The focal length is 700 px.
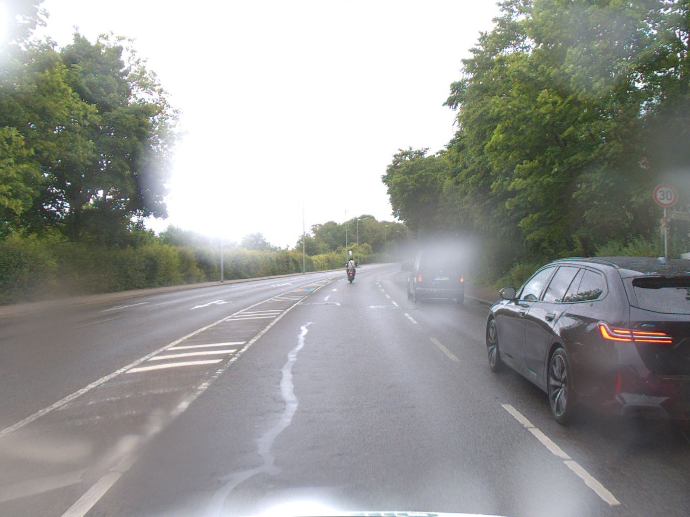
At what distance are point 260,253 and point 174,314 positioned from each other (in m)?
53.2

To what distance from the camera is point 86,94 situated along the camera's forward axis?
30.3m

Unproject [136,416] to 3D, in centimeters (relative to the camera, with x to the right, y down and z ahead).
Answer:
(-186, 135, 625)

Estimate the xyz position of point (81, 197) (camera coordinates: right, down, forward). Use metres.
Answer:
(-12.34, -2.72, 32.59)

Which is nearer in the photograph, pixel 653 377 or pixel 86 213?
pixel 653 377

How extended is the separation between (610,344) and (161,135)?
111ft

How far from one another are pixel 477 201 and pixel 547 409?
2234 cm

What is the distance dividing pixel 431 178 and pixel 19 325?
125 feet

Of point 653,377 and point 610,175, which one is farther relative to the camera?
point 610,175

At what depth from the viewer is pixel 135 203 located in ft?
115

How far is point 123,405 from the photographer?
659 cm

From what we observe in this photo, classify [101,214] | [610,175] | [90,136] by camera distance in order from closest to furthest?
[610,175]
[90,136]
[101,214]

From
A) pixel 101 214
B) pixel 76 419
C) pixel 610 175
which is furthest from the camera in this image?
pixel 101 214

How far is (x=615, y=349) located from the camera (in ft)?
16.8

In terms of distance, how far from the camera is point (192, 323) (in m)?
14.6

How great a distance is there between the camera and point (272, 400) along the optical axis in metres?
6.99

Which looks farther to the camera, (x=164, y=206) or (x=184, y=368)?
(x=164, y=206)

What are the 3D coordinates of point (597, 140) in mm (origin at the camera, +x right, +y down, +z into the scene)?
(7437, -3333, 20513)

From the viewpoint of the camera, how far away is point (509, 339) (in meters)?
8.85

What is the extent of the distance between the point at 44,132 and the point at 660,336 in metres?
24.5

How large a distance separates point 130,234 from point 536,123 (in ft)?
90.0

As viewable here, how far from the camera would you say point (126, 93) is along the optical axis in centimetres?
3346

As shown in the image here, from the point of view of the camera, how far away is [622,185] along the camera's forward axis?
64.6 ft
